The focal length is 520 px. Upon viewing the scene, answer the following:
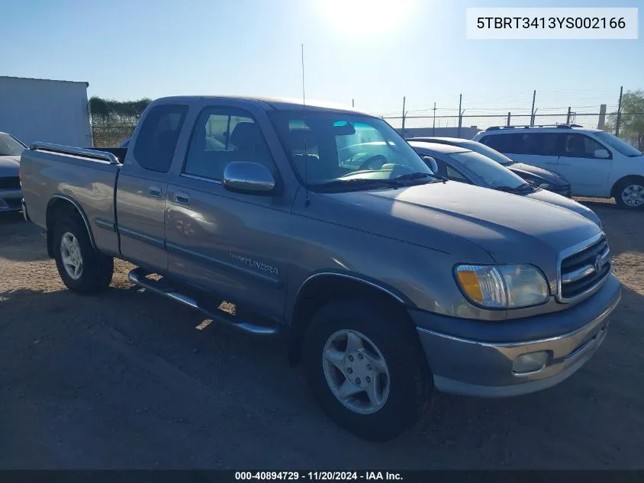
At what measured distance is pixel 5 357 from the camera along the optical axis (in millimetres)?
4080

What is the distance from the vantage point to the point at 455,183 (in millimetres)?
4152

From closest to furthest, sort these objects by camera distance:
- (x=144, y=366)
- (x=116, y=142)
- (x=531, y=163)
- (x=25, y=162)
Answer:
(x=144, y=366)
(x=25, y=162)
(x=531, y=163)
(x=116, y=142)

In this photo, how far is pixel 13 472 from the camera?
2794mm

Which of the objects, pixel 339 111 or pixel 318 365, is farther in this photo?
pixel 339 111

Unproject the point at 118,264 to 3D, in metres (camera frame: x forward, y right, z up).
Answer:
(6.84, -2.67, -0.30)

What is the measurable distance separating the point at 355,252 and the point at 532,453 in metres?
1.56

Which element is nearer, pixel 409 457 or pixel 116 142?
pixel 409 457

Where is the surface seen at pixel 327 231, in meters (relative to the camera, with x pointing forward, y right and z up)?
(3.04, 0.03, 0.06)

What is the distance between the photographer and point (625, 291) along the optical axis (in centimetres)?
585

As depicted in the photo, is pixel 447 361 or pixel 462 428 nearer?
pixel 447 361

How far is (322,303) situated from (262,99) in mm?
1673

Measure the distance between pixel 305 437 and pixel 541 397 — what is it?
66.1 inches

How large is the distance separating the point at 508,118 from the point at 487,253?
67.6 ft

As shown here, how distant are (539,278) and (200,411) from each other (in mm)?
2243

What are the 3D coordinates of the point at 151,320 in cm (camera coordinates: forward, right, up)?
(486, -159, -74)

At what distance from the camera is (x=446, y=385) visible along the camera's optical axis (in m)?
2.67

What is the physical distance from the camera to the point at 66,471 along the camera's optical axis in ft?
9.21

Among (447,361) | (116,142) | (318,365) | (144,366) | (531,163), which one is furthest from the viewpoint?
(116,142)

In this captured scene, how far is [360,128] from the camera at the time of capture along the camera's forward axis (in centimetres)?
424

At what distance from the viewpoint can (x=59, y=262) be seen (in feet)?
18.4

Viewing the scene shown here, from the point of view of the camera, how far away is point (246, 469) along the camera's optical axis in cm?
285

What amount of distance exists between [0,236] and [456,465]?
8317mm
